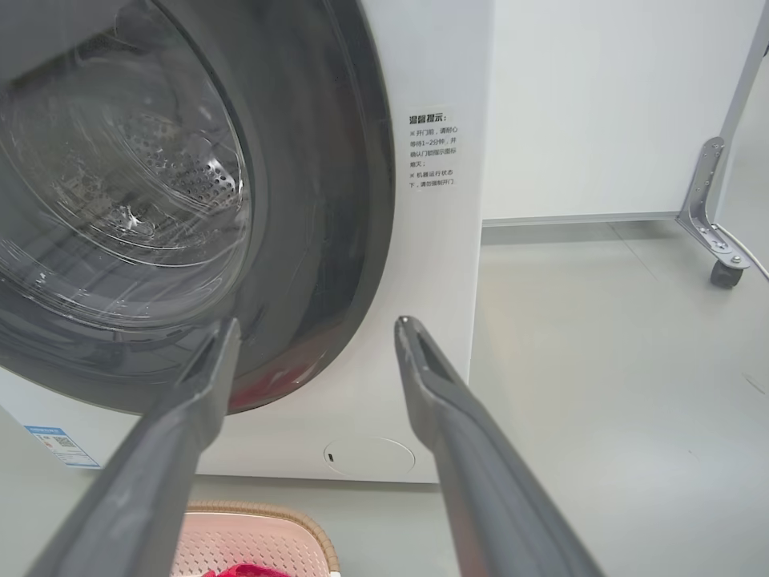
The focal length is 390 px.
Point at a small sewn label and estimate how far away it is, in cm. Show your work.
Pixel: (430, 133)
Opposite edges: (425, 108), (434, 189)
Span in the image = √((434 − 425)² + (189 − 108)²) = 81 px
Physical span ≈ 5.1 cm
Distance from the camera = focal length × physical span / span in the image = 390 × 5.1 / 81 = 24.6 cm
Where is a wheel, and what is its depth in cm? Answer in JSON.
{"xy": [726, 275], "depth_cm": 69.8}
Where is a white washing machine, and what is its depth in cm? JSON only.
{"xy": [121, 171], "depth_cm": 34.2}
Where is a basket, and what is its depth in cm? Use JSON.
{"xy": [238, 531], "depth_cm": 41.7}
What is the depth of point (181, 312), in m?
0.362
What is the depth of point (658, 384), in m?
0.586
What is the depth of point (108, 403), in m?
0.409
